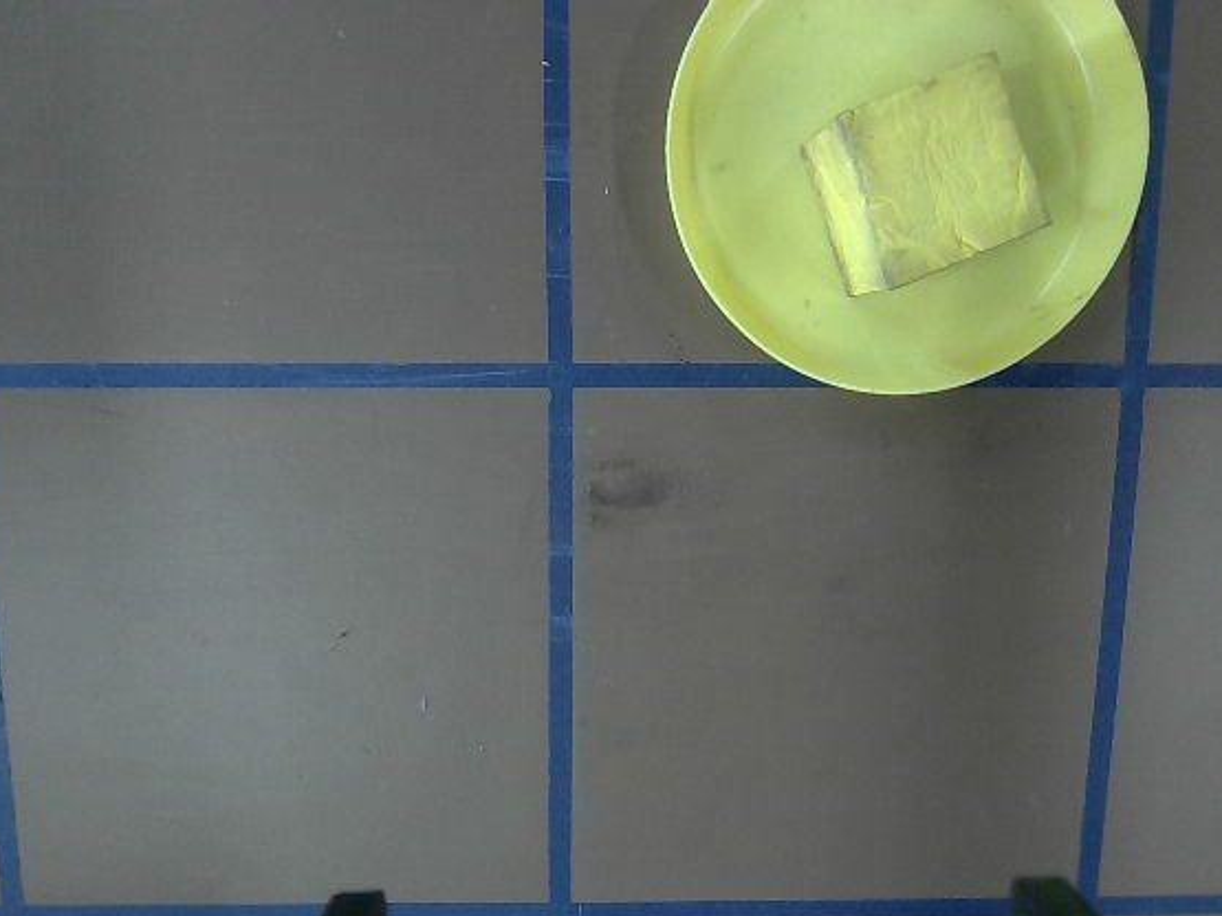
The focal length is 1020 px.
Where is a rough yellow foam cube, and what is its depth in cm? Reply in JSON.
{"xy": [921, 175], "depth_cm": 34.2}
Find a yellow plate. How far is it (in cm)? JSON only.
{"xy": [769, 67], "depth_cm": 39.2}
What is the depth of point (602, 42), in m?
0.392
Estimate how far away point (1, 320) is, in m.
0.406
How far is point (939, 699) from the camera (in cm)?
44.2
